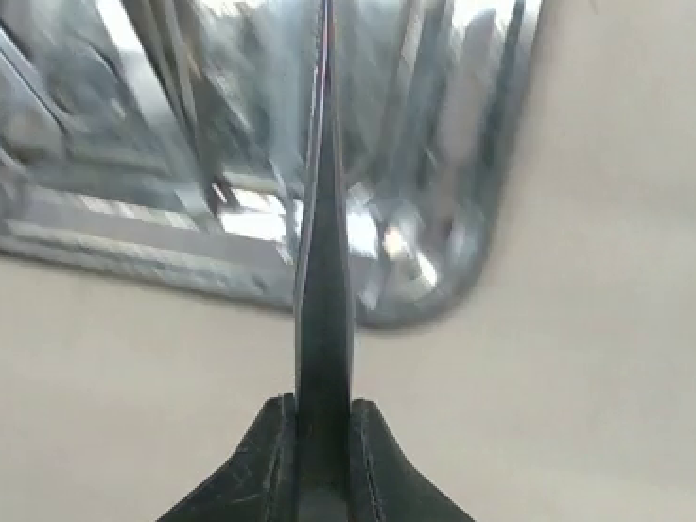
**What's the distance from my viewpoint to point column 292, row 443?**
about 11.8 cm

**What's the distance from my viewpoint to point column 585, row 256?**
about 23.7 cm

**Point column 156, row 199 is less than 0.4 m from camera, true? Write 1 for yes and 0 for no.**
1

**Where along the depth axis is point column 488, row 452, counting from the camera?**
about 26.3 cm

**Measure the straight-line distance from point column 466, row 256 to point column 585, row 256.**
about 3.7 cm

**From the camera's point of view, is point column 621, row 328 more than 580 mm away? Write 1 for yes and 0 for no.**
0

